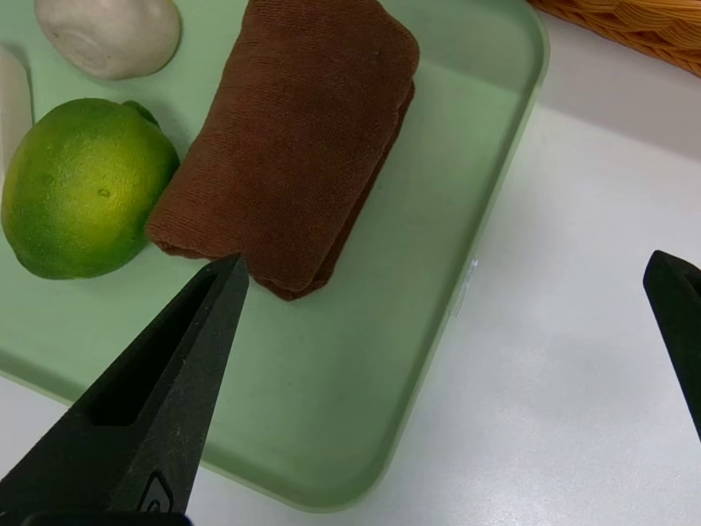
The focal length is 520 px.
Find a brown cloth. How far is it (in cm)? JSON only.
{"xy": [262, 200], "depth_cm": 20.6}
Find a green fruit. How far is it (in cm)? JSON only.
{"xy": [96, 160], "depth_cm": 20.7}
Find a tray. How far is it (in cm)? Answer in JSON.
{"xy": [329, 350], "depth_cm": 25.6}
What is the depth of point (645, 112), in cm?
26.0
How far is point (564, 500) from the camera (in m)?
0.246
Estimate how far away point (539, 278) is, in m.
0.256
